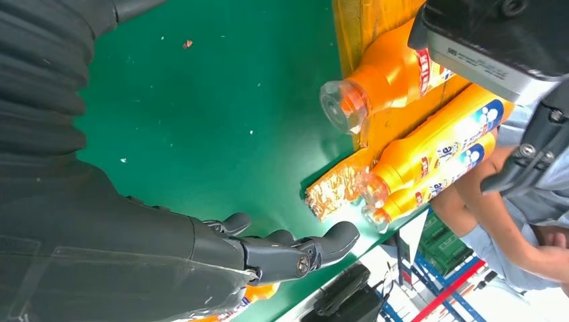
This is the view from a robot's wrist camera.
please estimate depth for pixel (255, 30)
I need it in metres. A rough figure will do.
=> 0.26 m
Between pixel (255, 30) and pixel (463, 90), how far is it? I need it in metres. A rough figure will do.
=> 0.40 m
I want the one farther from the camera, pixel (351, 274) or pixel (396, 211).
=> Pixel (351, 274)
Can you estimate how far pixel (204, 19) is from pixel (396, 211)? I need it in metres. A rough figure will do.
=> 0.47 m
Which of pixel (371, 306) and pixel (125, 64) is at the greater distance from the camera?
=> Pixel (371, 306)
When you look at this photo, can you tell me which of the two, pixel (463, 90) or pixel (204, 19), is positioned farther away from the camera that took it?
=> Pixel (463, 90)
